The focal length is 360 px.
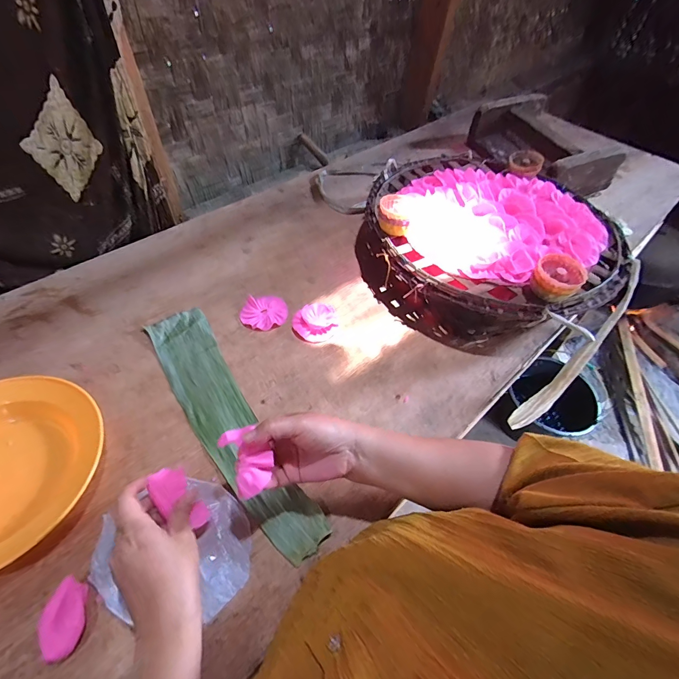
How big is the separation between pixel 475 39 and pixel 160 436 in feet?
4.733

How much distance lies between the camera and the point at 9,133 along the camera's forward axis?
48.4 centimetres

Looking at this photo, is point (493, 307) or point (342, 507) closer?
point (342, 507)

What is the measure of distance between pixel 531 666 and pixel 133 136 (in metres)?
0.766

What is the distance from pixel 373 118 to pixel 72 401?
108.6 centimetres

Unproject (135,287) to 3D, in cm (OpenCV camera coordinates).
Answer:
(-34.4, -8.8, 60.2)

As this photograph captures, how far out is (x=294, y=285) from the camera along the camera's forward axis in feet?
2.079

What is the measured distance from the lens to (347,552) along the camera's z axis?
316 mm

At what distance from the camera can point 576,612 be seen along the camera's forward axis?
0.581 feet

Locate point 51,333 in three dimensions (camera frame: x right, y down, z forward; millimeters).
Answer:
(-431, -10, 536)

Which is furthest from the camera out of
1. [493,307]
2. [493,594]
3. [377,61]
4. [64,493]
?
[377,61]

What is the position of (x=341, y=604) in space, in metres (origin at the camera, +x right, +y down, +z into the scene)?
(0.002, 0.204, 0.276)

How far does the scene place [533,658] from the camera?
0.180 m

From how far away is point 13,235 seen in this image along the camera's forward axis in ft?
1.807

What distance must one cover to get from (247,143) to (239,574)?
0.902 m

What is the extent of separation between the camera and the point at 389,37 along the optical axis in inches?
37.01

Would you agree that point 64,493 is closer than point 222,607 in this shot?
No

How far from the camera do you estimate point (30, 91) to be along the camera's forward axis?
1.555 feet

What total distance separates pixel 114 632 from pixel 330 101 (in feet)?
3.725

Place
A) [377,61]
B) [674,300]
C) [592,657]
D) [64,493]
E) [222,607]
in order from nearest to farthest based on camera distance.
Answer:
[592,657] → [222,607] → [64,493] → [377,61] → [674,300]

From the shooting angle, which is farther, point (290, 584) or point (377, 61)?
point (377, 61)

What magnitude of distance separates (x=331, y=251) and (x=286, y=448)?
419 mm

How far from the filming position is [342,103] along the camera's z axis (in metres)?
1.001
